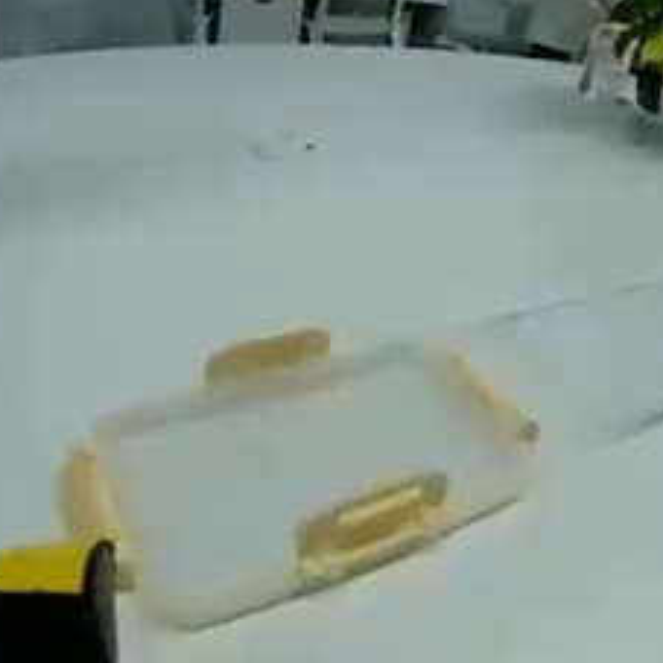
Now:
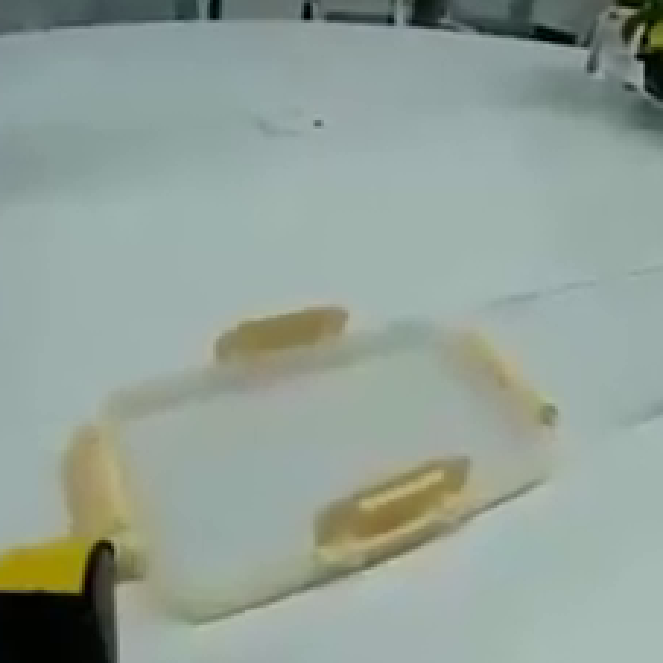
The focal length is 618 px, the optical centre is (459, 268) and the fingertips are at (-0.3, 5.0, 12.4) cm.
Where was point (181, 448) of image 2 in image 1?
[171, 465]
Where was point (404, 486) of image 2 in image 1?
[384, 501]
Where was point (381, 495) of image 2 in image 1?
[362, 509]
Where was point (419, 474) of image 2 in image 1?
[398, 490]
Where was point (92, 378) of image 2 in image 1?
[85, 398]
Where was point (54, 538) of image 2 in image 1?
[53, 540]
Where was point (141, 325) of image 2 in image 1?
[134, 348]
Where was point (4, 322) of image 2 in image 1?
[2, 345]
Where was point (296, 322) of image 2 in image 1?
[279, 345]
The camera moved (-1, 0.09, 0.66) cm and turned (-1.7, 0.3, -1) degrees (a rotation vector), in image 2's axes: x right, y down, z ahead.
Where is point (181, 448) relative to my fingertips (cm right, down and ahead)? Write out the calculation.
Same point in image 1: (171, 465)
Lens distortion: too large to triangulate
Estimated depth ≈ 22.1 cm
Right of the camera ≈ -11.1 cm
Down from the camera ≈ 7.2 cm
Offset = (right, down, depth) − fingertips = (-11.1, 7.2, 22.1) − (-0.3, 5.0, 12.4) = (-10.8, 2.2, 9.7) cm
Between the fingers? no
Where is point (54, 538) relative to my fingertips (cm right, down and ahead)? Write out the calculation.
Same point in image 1: (53, 540)
Lens distortion: too large to triangulate
Estimated depth ≈ 16.8 cm
Right of the camera ≈ -14.4 cm
Down from the camera ≈ 9.6 cm
Offset = (right, down, depth) − fingertips = (-14.4, 9.6, 16.8) − (-0.3, 5.0, 12.4) = (-14.1, 4.6, 4.4) cm
Between the fingers? no
